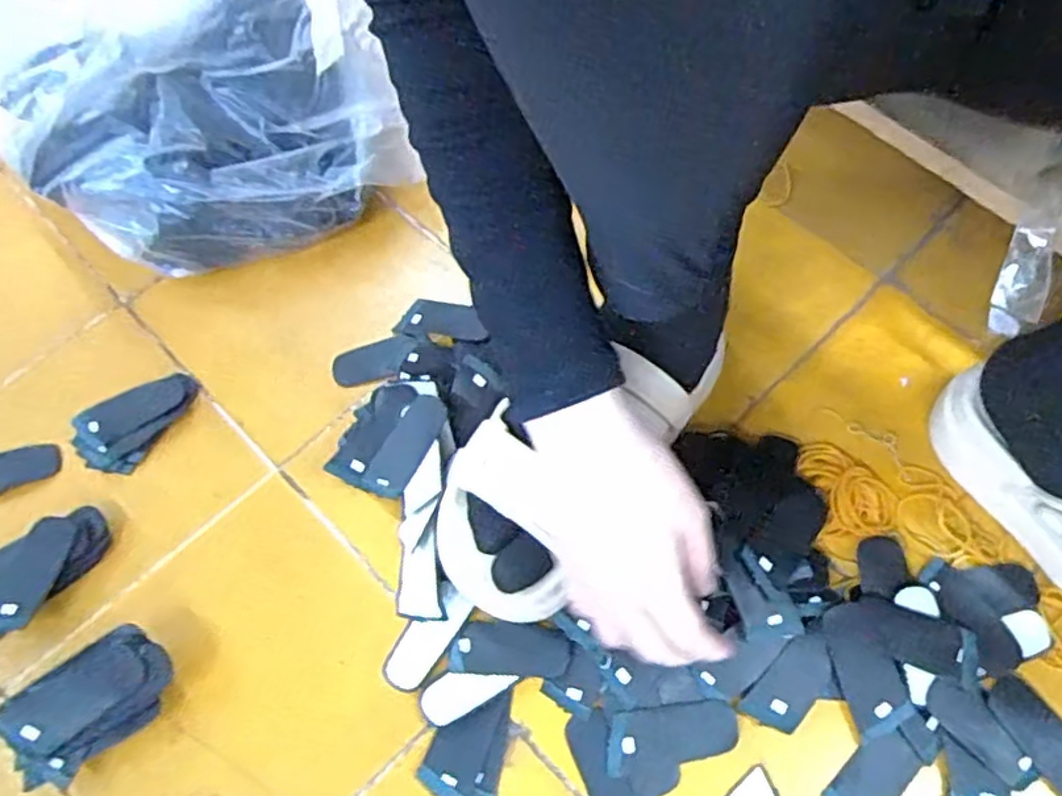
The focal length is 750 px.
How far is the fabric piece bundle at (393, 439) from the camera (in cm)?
49.9
